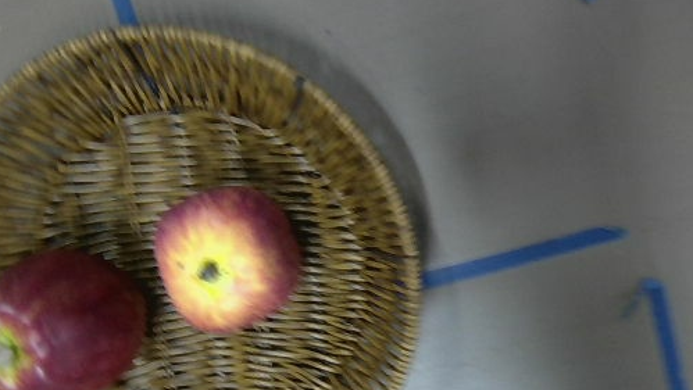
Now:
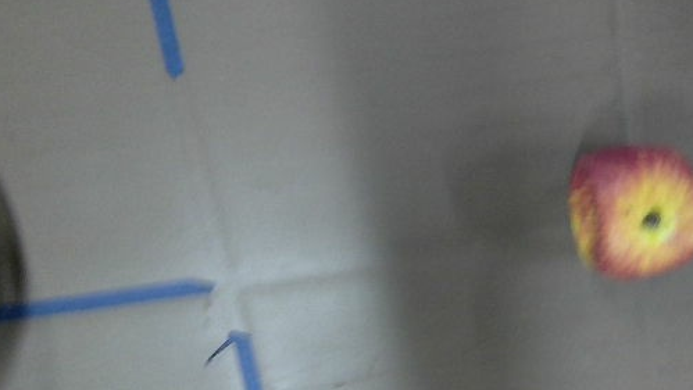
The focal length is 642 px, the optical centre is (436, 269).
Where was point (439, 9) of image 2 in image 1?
out of view
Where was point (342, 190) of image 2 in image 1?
out of view
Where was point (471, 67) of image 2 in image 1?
out of view
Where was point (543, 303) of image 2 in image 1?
out of view
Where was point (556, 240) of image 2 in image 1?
out of view
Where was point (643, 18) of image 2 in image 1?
out of view
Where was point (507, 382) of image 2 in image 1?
out of view
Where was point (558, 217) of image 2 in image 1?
out of view
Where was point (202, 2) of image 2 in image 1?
out of view
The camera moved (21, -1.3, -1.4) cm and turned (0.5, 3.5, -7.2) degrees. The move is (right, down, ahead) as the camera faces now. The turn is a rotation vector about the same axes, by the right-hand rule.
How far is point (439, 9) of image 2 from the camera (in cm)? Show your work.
Same point in image 1: out of view, so can't triangulate
Depth: about 34.3 cm
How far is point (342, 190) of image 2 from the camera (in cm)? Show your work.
Same point in image 1: out of view, so can't triangulate
Depth: about 36.2 cm
